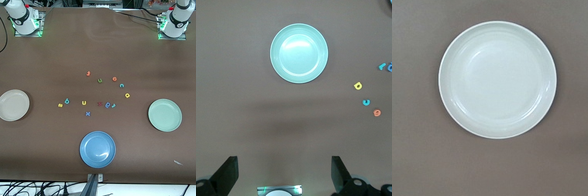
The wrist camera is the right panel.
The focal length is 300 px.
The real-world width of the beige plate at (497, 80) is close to 202 mm.
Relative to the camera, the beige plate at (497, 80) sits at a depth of 524 mm.
